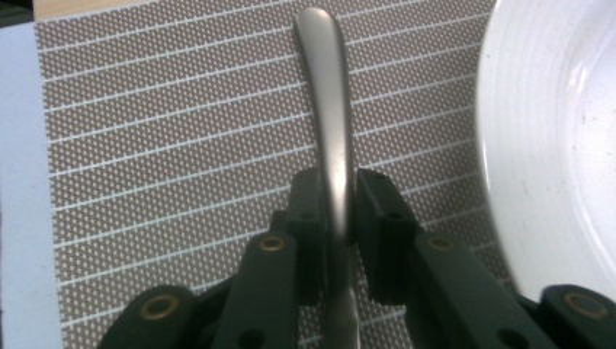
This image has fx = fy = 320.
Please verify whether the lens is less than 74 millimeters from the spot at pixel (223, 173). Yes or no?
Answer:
no
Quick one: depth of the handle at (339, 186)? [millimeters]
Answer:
94 millimeters
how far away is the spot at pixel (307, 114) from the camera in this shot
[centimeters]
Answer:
11.7 centimeters
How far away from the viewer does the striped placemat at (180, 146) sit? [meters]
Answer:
0.114 meters
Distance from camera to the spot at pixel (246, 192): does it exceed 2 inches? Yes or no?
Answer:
yes
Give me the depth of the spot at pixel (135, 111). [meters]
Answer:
0.116 meters
